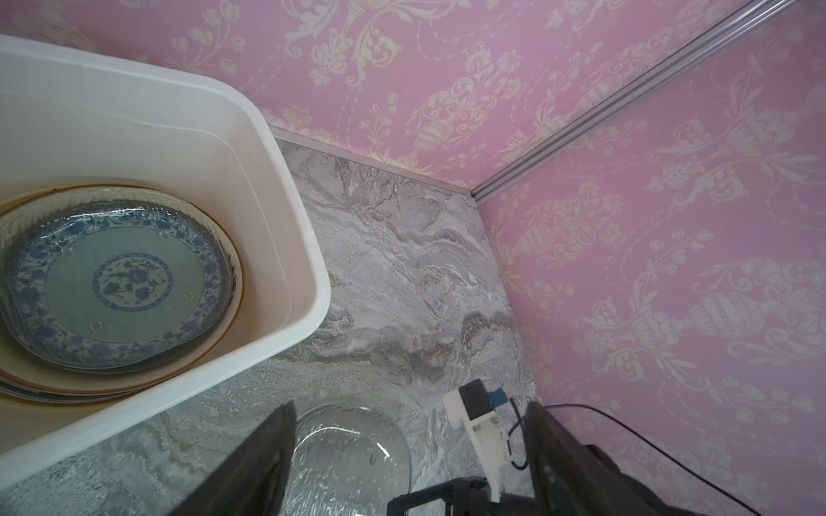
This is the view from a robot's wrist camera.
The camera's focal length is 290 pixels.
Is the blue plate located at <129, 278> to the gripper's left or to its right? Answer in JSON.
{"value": "left"}
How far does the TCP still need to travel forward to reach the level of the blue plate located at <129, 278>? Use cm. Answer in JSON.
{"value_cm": 17.3}
